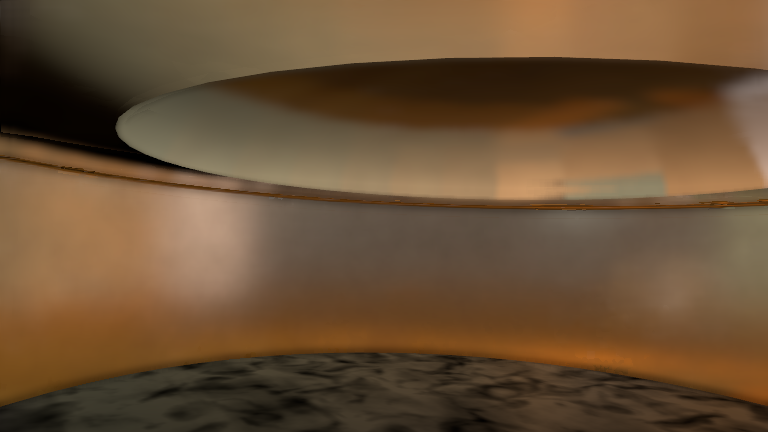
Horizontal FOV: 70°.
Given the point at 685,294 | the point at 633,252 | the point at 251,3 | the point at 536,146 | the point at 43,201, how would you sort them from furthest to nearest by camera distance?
1. the point at 633,252
2. the point at 685,294
3. the point at 43,201
4. the point at 536,146
5. the point at 251,3

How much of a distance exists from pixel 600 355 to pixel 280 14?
36.7 centimetres

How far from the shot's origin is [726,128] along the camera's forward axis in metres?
0.144

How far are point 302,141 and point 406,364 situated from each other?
0.777ft

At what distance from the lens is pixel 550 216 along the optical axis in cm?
40.8

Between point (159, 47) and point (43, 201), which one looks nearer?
point (159, 47)

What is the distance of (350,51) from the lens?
9.8 centimetres

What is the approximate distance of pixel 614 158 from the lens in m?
0.195

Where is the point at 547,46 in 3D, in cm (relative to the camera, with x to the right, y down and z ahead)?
(2.7, -2.8, 9.2)

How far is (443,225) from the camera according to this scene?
0.427 m

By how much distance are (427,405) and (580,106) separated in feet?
0.656

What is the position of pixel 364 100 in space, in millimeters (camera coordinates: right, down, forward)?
(-5, -27, 130)

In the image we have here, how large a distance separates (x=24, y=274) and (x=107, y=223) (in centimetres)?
5.4

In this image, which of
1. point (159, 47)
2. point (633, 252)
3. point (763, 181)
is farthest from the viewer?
point (633, 252)

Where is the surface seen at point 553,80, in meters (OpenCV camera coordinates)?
(0.034, -0.027, 0.110)

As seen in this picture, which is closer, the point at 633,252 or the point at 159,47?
the point at 159,47

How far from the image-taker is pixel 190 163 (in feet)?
0.828

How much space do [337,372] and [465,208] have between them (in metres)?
0.159

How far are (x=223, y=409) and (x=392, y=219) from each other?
20.4 centimetres

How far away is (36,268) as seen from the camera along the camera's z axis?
27.2 centimetres

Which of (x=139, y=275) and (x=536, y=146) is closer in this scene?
(x=536, y=146)

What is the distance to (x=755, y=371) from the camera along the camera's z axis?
0.316 metres

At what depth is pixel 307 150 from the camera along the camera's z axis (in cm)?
20.4
